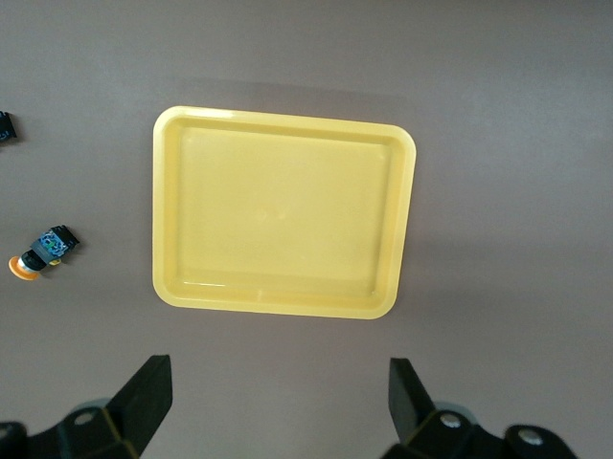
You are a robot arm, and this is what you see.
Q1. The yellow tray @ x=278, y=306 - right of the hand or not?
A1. no

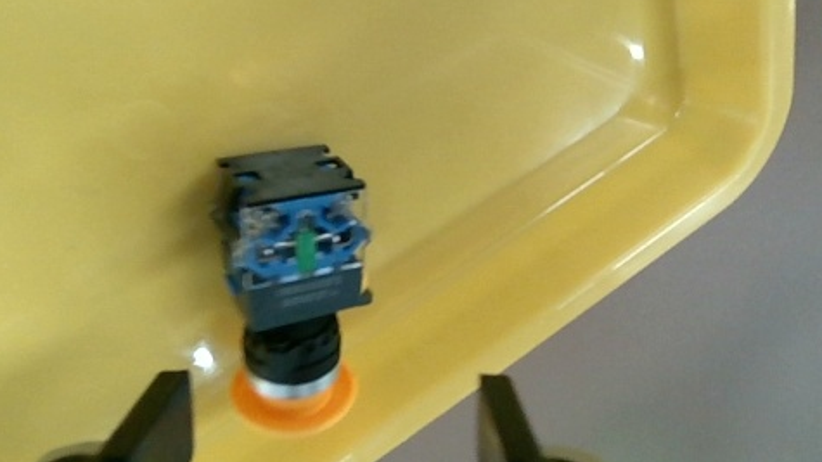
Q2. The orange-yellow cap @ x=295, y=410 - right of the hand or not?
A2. no

